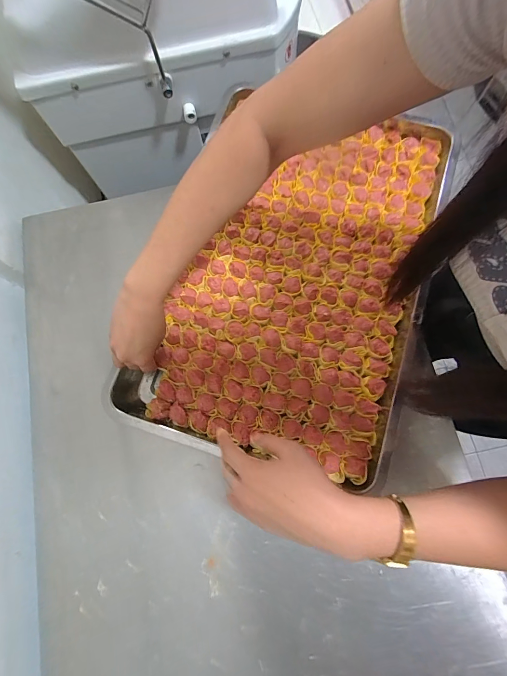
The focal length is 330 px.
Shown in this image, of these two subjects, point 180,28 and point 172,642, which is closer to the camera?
point 172,642

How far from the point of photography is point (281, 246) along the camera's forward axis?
19.69 inches

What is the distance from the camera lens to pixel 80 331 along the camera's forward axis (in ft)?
1.717

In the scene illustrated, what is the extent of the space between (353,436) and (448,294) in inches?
8.87

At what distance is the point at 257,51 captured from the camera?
0.560 meters

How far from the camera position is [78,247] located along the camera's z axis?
54.9 cm

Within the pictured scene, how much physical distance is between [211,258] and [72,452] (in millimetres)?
356

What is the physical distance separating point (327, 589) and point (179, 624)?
0.195 m

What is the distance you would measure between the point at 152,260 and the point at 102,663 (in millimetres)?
499

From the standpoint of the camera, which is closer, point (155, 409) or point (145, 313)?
point (145, 313)

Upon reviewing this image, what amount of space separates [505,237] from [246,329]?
318 millimetres

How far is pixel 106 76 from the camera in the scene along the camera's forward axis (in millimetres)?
553

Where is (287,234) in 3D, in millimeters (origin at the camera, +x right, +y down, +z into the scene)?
(53, -161, 506)

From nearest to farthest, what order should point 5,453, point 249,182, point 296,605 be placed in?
point 249,182 → point 296,605 → point 5,453

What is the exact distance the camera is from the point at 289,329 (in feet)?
1.549

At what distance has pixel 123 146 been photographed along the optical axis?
69.4 centimetres

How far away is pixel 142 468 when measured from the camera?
47.1 cm

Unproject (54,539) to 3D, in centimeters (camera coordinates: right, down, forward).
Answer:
(-26.5, 26.8, 43.5)

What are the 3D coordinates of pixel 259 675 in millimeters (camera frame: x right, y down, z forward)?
(7, 411, 397)

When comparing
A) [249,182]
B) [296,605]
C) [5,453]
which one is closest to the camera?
[249,182]

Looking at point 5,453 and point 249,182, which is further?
point 5,453

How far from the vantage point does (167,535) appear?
1.444ft

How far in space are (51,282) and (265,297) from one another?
35.8cm
